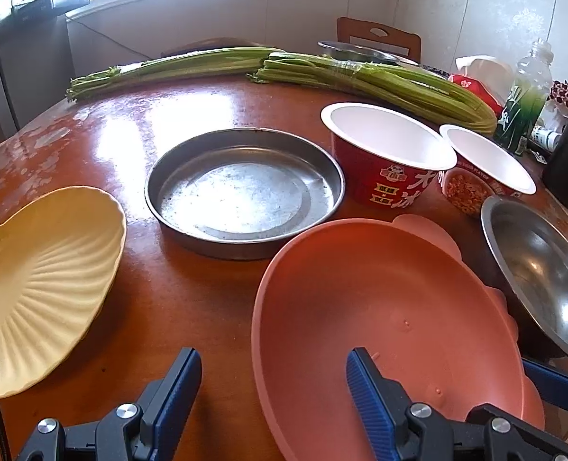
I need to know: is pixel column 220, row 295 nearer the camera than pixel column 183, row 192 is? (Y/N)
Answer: Y.
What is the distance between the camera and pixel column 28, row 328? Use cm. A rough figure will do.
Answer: 11 cm.
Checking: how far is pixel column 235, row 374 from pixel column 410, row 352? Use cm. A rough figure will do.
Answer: 9 cm.
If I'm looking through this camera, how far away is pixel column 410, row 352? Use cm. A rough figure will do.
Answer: 13 cm.
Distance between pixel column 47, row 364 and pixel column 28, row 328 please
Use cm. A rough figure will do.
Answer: 3 cm.
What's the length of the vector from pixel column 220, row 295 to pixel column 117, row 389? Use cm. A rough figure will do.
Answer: 7 cm.
